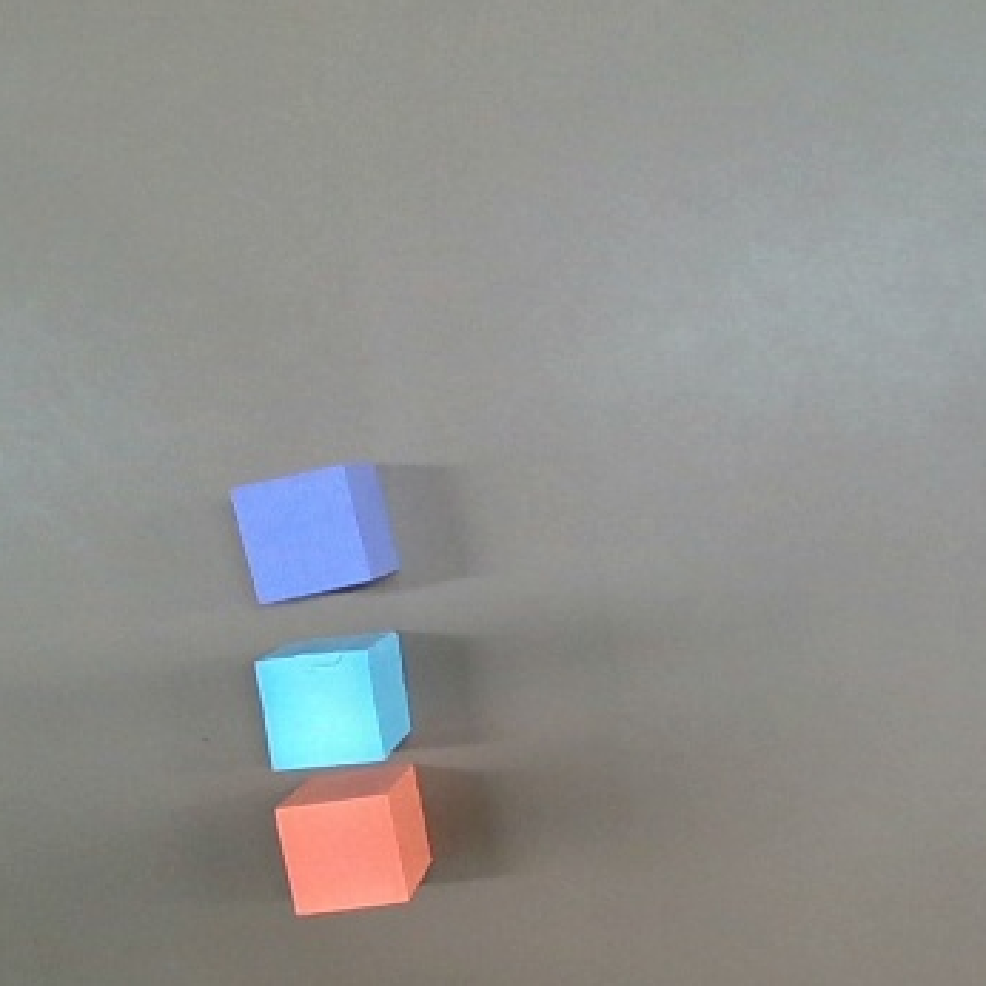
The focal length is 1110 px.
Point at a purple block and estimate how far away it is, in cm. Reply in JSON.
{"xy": [312, 531], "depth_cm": 55.2}
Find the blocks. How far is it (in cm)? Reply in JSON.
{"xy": [351, 844], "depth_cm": 58.9}
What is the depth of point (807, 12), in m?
0.556
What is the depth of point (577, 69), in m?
0.566
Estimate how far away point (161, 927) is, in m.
0.669
